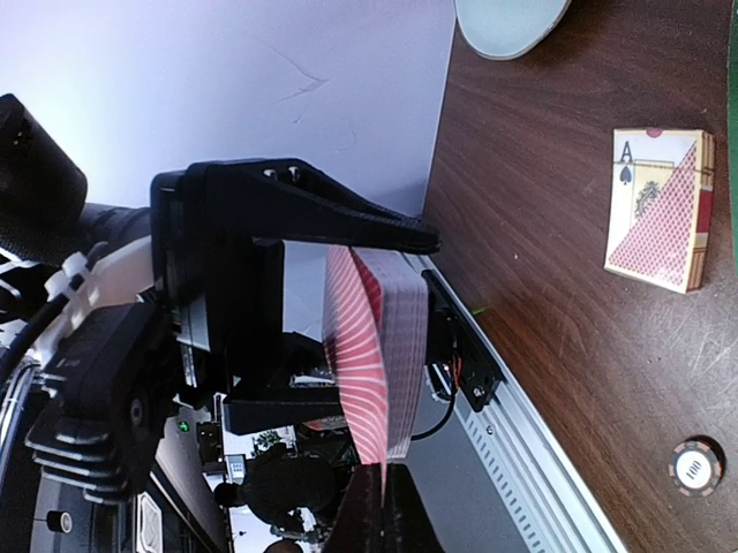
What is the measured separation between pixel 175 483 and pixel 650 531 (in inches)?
218.30

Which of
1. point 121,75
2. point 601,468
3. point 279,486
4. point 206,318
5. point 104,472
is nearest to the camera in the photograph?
point 104,472

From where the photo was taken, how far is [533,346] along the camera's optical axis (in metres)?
0.33

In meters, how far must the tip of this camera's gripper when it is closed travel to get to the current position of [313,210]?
0.08

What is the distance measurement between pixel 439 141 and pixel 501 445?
1.201 ft

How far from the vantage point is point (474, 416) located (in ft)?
1.41

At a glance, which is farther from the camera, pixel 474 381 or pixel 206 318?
pixel 474 381

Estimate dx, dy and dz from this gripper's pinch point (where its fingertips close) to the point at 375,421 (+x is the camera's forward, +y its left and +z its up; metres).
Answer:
(0.012, 0.001, 0.013)

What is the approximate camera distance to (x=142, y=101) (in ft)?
1.32

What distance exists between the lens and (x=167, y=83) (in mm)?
400

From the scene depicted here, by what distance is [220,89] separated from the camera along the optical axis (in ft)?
1.40

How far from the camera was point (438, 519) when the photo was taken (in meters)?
0.54

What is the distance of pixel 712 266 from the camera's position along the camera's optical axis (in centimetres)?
16.5

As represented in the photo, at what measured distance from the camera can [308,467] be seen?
101.33 inches

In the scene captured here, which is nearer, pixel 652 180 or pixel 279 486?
pixel 652 180

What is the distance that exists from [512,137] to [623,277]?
6.68 inches

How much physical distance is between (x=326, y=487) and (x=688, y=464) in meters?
2.75

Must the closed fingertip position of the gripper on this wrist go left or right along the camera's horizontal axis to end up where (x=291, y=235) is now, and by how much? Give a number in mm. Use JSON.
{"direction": "left", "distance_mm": 28}

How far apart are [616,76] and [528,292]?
200 mm

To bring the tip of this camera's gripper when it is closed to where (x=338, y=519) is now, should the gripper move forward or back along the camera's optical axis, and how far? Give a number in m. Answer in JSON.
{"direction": "back", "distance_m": 0.025}

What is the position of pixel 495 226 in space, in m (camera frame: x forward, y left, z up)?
(0.378, -0.121, 0.047)

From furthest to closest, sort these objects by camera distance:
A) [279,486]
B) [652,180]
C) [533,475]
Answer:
[279,486]
[533,475]
[652,180]

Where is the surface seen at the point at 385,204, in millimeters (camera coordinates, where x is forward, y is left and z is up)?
(593, -17, 106)

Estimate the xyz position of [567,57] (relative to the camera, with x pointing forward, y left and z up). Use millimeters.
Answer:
(250, -152, 171)

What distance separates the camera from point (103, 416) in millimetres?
63

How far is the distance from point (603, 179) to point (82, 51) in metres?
0.57
